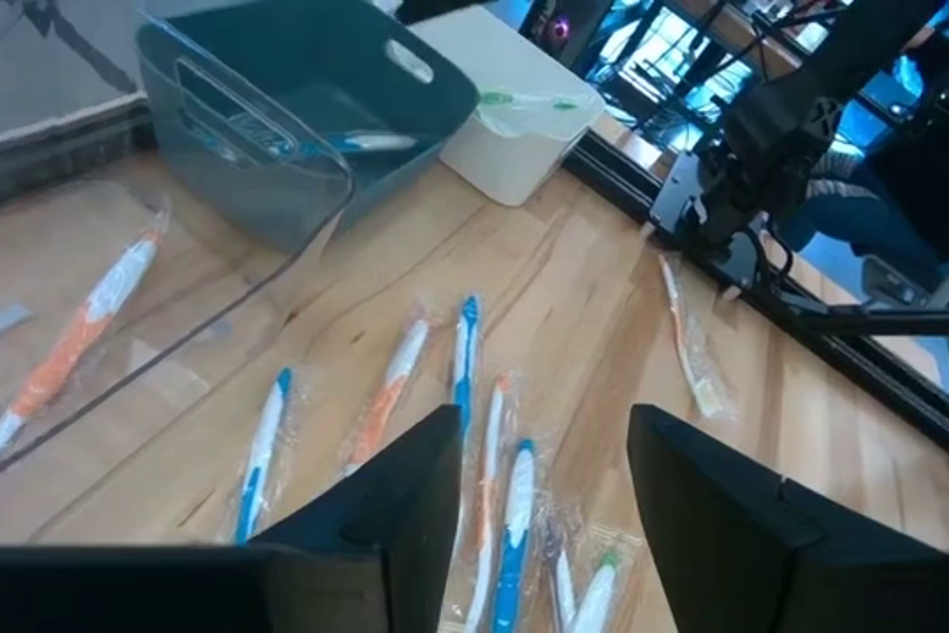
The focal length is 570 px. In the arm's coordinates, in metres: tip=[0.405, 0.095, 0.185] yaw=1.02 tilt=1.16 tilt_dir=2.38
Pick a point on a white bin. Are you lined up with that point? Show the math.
White bin: at (508, 148)
Going straight down, the gripper lands: below the picture
Error right in the picture ≈ 0.054 m
Error up in the picture ≈ 0.357 m
Picture right, in the arm's axes = (cos(yaw), sin(yaw)) = (cos(1.02), sin(1.02)) = (0.523, 0.852)
Picture up, in the arm's axes = (-sin(yaw), cos(yaw)) = (-0.852, 0.523)
Move = error right × picture right + error up × picture up = 0.054 × (0.523, 0.852) + 0.357 × (-0.852, 0.523) = (-0.276, 0.233) m
New position = tip + move = (0.405, 0.095) + (-0.276, 0.233) = (0.129, 0.328) m
Length of the move = √((-0.276)² + 0.233²) = 0.361 m
Lined up (within 0.02 m)? 0.361 ≥ 0.02, so no
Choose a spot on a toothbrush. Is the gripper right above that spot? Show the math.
Toothbrush: at (282, 385)
Going straight down, the gripper lands: below the picture
Error right in the picture ≈ -0.054 m
Error up in the picture ≈ 0.120 m
Picture right, in the arm's axes = (cos(yaw), sin(yaw)) = (cos(1.02), sin(1.02)) = (0.523, 0.852)
Picture up, in the arm's axes = (-sin(yaw), cos(yaw)) = (-0.852, 0.523)
Move = error right × picture right + error up × picture up = -0.054 × (0.523, 0.852) + 0.120 × (-0.852, 0.523) = (-0.130, 0.017) m
New position = tip + move = (0.405, 0.095) + (-0.130, 0.017) = (0.275, 0.112) m
Length of the move = √((-0.130)² + 0.017²) = 0.131 m
Lined up (within 0.02 m)? 0.131 ≥ 0.02, so no
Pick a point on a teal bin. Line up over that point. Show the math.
Teal bin: at (313, 104)
Going straight down, the gripper lands: below the picture
Error right in the picture ≈ -0.099 m
Error up in the picture ≈ 0.378 m
Picture right, in the arm's axes = (cos(yaw), sin(yaw)) = (cos(1.02), sin(1.02)) = (0.523, 0.852)
Picture up, in the arm's axes = (-sin(yaw), cos(yaw)) = (-0.852, 0.523)
Move = error right × picture right + error up × picture up = -0.099 × (0.523, 0.852) + 0.378 × (-0.852, 0.523) = (-0.374, 0.113) m
New position = tip + move = (0.405, 0.095) + (-0.374, 0.113) = (0.031, 0.208) m
Length of the move = √((-0.374)² + 0.113²) = 0.391 m
Lined up to begin with (within 0.02 m)? 0.391 ≥ 0.02, so no
